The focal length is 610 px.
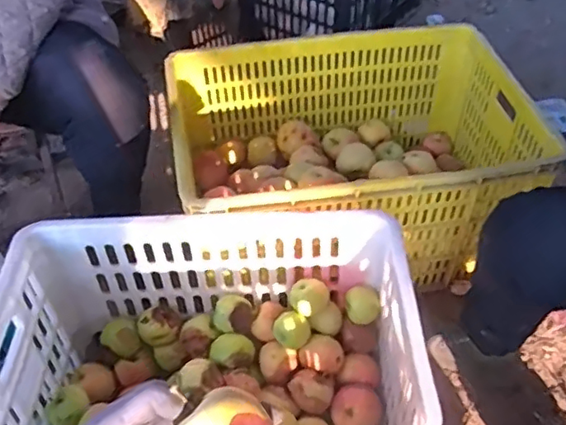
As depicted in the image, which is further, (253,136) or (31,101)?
(253,136)

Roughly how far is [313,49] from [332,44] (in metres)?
0.038

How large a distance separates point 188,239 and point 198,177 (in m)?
0.296

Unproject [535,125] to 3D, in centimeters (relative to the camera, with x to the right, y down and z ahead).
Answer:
(42.4, -14.7, 100.3)

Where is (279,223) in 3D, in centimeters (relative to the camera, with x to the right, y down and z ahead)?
(-0.5, 1.6, 89.6)

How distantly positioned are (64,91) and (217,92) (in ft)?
1.379

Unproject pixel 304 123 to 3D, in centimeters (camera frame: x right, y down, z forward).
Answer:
(4.8, -19.0, 131.5)

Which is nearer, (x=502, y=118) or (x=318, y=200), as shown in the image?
(x=318, y=200)

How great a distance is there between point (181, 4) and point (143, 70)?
10.13 inches

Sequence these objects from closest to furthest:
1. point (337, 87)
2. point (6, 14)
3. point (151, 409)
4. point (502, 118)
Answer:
point (151, 409)
point (6, 14)
point (502, 118)
point (337, 87)

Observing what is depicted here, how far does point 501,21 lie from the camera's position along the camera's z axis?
73.13 inches

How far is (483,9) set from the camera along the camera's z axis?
1.900 meters

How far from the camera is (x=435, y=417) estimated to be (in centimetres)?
62.1

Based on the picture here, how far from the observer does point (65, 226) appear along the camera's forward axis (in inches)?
34.86

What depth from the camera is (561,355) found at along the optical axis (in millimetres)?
1039

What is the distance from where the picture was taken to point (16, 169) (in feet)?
4.716

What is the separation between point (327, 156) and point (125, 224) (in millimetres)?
470

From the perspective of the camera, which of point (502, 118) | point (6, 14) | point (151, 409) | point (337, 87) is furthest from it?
point (337, 87)

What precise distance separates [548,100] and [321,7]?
0.617 m

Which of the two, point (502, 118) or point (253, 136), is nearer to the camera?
point (502, 118)

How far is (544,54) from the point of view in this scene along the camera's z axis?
175.8 centimetres

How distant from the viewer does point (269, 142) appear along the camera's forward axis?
1.263 m

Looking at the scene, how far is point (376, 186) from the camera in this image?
90.2cm
